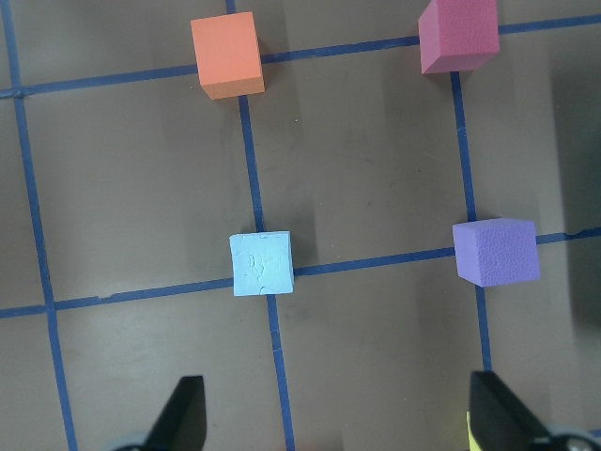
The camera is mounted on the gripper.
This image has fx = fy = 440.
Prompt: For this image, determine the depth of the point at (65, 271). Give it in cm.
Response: around 48.2 centimetres

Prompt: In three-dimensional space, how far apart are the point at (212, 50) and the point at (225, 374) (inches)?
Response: around 13.6 inches

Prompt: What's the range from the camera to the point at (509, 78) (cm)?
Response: around 48.6 centimetres

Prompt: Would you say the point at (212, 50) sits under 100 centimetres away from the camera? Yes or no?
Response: yes

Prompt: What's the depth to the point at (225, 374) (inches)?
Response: around 19.5 inches

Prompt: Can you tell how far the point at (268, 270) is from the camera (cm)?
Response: around 43.0 centimetres

